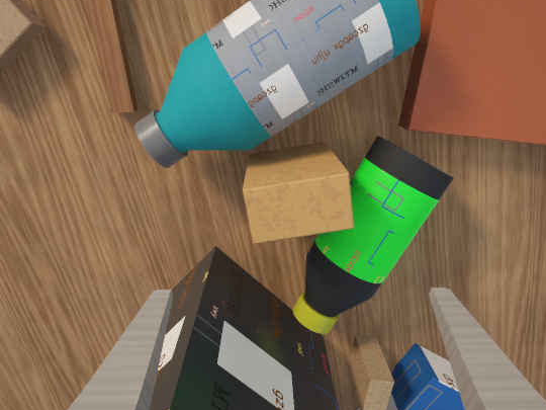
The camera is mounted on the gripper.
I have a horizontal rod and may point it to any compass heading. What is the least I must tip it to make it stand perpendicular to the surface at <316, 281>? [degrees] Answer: 37°.
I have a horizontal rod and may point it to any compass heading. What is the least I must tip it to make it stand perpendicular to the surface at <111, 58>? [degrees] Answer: 90°.
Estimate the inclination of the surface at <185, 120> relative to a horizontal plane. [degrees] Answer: 32°.
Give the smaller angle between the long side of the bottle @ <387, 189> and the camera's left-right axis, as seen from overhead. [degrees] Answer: 63°.
